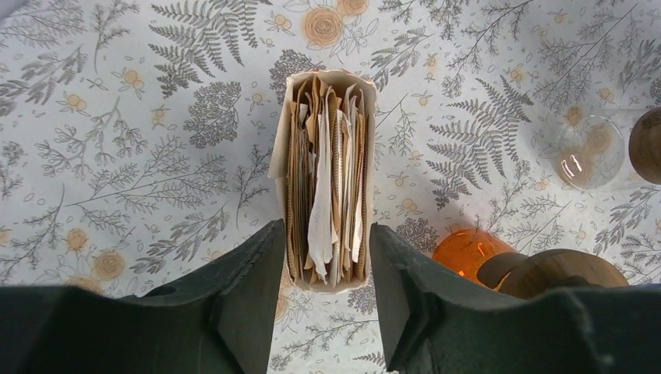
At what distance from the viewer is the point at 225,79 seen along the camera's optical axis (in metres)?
0.332

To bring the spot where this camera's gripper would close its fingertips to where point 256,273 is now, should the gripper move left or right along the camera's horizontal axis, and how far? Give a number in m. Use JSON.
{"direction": "left", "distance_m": 0.020}

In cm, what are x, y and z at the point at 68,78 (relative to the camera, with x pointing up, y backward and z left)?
(10.8, -31.8, 25.3)

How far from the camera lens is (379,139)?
1.145 feet

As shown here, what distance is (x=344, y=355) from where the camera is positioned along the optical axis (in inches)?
13.98

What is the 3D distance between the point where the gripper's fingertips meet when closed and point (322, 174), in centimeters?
6.3

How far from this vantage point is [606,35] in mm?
368

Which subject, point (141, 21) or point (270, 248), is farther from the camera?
point (141, 21)

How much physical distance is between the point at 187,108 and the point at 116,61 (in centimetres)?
8.0

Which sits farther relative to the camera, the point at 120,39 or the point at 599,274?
the point at 120,39

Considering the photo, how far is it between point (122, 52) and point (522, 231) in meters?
0.454

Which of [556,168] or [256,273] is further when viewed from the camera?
[556,168]

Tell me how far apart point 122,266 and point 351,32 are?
0.329 metres

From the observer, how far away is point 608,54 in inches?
14.55

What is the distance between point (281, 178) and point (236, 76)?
170 millimetres

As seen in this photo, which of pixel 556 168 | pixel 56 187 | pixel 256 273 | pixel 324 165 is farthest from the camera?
pixel 556 168

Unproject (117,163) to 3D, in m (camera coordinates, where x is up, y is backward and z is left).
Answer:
(0.027, -0.326, 0.210)

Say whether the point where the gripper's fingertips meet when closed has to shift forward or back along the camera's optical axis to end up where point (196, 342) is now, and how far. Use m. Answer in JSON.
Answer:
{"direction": "back", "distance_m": 0.092}

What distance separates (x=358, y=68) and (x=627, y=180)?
1.089ft

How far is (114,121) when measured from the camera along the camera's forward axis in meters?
0.324

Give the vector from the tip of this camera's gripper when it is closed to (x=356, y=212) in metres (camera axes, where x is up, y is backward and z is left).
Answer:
(0.004, -0.070, -0.018)

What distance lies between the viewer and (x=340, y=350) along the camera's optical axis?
35.4cm

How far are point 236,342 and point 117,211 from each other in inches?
12.30

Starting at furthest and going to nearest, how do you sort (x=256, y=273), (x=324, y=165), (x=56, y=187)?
(x=56, y=187) > (x=324, y=165) > (x=256, y=273)

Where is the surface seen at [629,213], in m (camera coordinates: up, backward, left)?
(-0.026, -0.380, -0.341)

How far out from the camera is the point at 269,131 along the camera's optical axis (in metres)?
0.338

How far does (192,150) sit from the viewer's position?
0.332 m
